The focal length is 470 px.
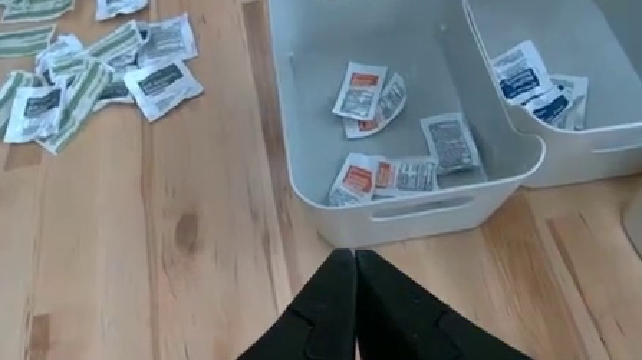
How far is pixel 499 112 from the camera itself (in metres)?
0.296

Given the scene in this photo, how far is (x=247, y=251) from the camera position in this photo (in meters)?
0.318

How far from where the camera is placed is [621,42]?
36.9 centimetres

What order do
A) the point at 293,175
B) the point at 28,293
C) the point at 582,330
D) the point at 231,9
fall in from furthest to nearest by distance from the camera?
the point at 231,9
the point at 28,293
the point at 582,330
the point at 293,175

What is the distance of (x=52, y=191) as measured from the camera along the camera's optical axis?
0.355 metres

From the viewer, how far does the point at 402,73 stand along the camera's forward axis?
377 millimetres

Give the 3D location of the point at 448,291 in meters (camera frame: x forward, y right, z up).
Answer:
(0.294, 0.081, -0.071)

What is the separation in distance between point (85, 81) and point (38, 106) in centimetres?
4.5

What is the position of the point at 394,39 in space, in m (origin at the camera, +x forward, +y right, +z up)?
(0.390, 0.061, 0.117)

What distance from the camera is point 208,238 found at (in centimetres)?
32.5

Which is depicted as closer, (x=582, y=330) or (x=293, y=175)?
(x=293, y=175)

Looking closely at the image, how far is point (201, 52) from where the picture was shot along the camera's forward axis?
0.412m

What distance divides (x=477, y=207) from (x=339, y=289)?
21.0cm

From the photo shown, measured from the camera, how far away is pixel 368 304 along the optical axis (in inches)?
3.31

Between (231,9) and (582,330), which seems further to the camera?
(231,9)

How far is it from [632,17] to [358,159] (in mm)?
237

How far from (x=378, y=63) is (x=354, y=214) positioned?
0.173 metres

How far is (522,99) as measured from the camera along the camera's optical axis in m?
0.340

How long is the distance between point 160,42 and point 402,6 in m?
0.215

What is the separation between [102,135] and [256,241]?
16.4 centimetres

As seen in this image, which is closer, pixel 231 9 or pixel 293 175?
pixel 293 175

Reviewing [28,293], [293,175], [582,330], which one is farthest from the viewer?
[28,293]

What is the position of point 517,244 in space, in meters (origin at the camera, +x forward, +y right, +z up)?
(0.305, 0.128, -0.042)
